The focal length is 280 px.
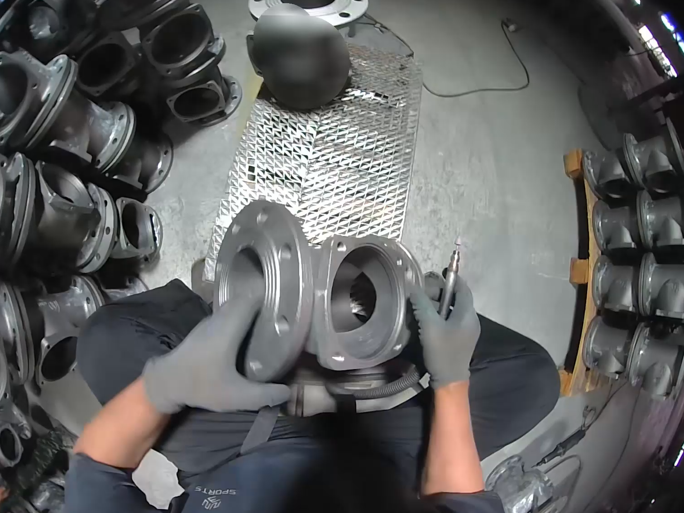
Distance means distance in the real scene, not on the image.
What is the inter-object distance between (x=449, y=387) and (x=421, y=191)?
622 millimetres

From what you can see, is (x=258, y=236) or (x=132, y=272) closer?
(x=258, y=236)

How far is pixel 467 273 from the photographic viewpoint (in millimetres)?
806

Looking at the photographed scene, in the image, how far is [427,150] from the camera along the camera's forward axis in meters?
0.82

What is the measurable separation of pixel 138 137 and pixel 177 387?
72.2cm

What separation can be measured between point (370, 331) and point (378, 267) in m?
0.09

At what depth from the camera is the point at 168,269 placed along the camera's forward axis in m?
0.73

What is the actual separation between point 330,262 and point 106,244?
0.56 m

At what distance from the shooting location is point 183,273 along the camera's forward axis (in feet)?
2.39

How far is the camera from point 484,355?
0.41 meters

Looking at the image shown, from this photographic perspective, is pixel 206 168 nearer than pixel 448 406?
No

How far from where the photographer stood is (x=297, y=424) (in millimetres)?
383

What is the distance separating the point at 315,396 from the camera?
0.76 meters

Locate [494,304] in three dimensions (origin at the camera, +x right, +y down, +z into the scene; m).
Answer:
(0.494, 0.150, 0.791)

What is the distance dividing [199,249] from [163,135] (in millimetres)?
413

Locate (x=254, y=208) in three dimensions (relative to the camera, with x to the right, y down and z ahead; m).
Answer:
(-0.102, -0.058, 0.314)

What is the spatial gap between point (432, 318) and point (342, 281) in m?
0.20

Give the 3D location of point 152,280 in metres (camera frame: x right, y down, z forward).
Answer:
(-0.584, 0.069, 0.709)

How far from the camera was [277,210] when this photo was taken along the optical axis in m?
0.28

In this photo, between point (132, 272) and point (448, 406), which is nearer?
point (448, 406)

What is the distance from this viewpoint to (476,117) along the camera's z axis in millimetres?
882
